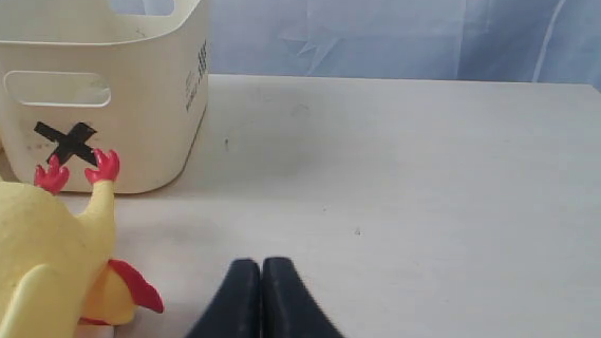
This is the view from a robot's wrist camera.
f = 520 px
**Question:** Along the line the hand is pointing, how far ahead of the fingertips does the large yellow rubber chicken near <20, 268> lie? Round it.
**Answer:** 10 cm.

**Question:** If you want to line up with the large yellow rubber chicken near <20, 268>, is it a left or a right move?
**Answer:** Left.

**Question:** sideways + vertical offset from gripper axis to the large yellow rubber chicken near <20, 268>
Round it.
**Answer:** Left by 10 cm, then down by 5 cm.

